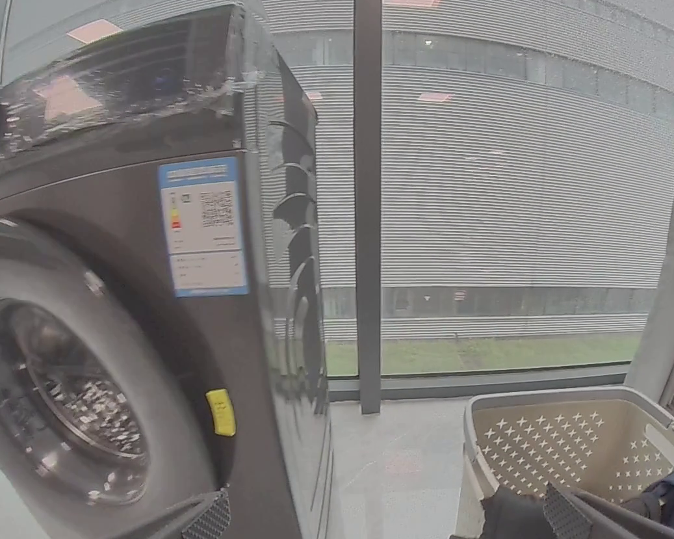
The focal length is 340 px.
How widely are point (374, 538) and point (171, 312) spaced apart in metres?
0.629

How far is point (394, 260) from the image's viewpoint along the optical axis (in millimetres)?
1062

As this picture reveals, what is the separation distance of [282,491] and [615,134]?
4.499 feet

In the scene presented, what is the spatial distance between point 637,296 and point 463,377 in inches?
31.24

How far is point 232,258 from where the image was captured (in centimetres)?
26.8

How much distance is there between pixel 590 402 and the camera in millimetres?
482

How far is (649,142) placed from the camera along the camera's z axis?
0.895m

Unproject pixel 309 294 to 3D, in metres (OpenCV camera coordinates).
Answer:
(-0.041, 0.037, 0.507)

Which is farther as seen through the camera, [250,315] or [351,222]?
[351,222]

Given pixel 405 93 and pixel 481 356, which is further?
pixel 481 356

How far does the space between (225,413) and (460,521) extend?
47.5cm

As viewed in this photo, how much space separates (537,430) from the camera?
503 mm

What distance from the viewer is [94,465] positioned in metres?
0.394

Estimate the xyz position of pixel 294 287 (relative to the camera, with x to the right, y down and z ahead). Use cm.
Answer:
(-5.1, 2.0, 40.4)

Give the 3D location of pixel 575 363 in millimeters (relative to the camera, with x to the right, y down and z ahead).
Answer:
(942, 347, 1104)

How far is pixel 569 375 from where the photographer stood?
105.4 centimetres

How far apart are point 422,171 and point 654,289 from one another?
106.3 centimetres

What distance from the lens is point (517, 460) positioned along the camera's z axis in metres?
0.517

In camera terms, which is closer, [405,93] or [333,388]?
[405,93]

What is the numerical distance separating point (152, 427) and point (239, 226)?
208 mm

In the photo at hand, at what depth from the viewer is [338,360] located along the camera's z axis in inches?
43.97
